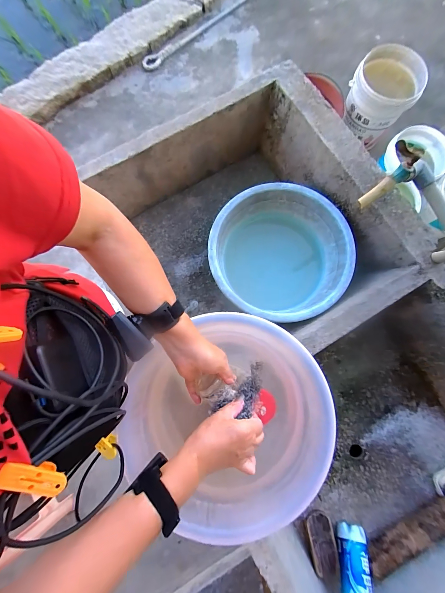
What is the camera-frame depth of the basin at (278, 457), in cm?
46.4
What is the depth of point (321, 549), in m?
0.584
